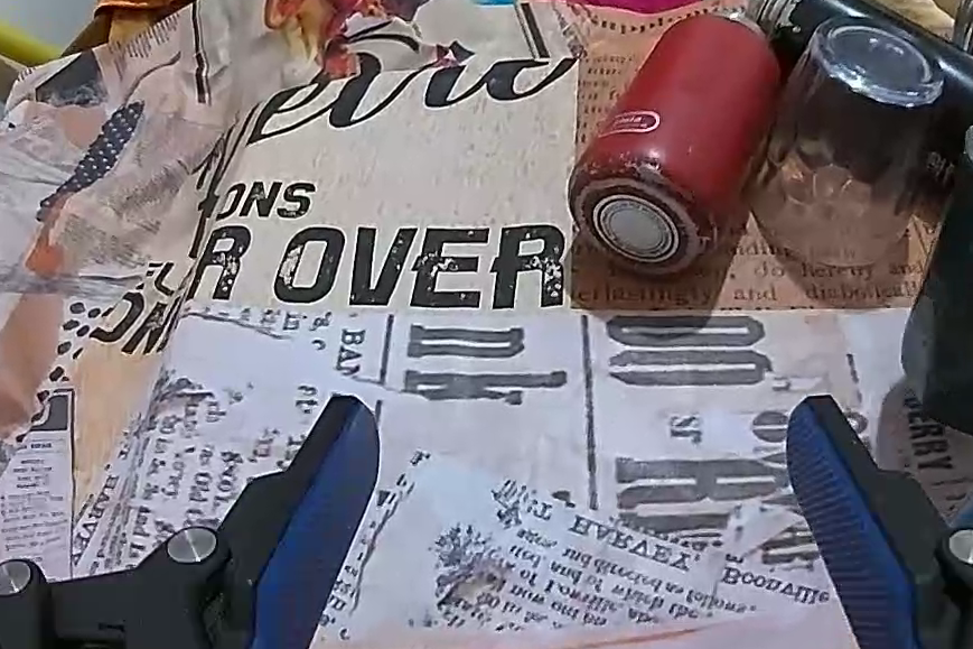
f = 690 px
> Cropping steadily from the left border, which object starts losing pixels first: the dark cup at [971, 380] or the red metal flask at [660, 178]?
the red metal flask
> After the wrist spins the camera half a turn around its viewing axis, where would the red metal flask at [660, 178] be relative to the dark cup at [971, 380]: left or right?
right
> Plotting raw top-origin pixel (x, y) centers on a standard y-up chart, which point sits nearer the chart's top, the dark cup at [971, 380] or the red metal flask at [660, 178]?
the dark cup
